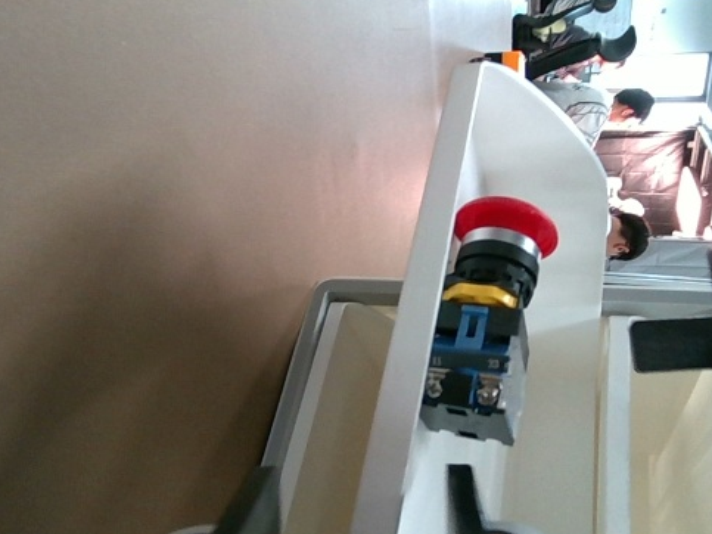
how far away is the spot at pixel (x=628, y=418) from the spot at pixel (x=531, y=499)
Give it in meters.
About 0.07 m.
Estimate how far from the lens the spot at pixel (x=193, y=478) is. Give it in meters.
Estimated at 0.31 m.
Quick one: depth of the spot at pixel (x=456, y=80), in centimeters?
I'd estimate 22 cm.
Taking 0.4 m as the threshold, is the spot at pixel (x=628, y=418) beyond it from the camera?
no
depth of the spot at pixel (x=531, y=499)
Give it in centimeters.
It's roughly 33 cm from the lens.
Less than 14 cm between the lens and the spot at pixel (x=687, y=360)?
no
